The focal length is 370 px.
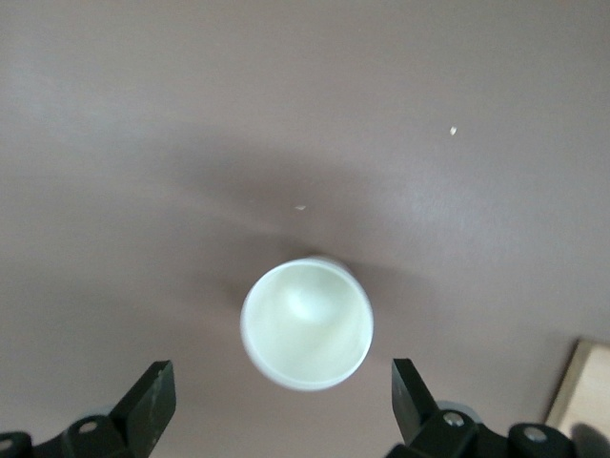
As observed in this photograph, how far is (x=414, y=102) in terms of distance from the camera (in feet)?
0.898

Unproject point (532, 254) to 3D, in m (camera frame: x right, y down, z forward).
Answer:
(0.168, 0.018, 0.273)

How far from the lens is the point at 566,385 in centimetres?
27.1

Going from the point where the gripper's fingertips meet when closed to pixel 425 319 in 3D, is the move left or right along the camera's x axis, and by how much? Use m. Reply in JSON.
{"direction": "right", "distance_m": 0.103}

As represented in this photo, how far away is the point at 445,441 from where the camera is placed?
0.309ft

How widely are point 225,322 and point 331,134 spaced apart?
0.176 metres

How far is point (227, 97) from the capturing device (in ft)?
0.955

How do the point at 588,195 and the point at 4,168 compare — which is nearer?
the point at 588,195

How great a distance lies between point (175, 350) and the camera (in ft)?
1.039

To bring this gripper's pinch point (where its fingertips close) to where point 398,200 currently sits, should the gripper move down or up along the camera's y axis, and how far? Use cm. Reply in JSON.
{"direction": "up", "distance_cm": 8.2}

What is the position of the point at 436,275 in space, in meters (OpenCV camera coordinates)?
(0.099, 0.034, 0.283)

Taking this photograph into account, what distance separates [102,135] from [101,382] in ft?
0.712

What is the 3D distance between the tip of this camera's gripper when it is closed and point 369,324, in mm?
80

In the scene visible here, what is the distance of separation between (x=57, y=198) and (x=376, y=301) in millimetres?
285

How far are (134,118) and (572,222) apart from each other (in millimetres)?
349

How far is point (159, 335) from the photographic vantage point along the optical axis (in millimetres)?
317

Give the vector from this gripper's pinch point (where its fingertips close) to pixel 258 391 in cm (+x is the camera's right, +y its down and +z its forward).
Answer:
(-3.0, 7.6, 14.7)

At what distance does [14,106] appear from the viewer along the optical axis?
0.314m

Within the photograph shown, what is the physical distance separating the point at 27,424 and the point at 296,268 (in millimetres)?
299

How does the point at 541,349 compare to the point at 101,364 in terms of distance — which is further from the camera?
the point at 101,364

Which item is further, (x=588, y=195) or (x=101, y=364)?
(x=101, y=364)

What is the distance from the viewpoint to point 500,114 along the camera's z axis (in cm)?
26.7

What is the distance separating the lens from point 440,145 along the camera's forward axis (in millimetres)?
274

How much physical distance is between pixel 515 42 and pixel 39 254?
0.421 metres

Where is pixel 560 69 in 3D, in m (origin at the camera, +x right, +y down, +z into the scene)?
(0.180, -0.114, 0.259)
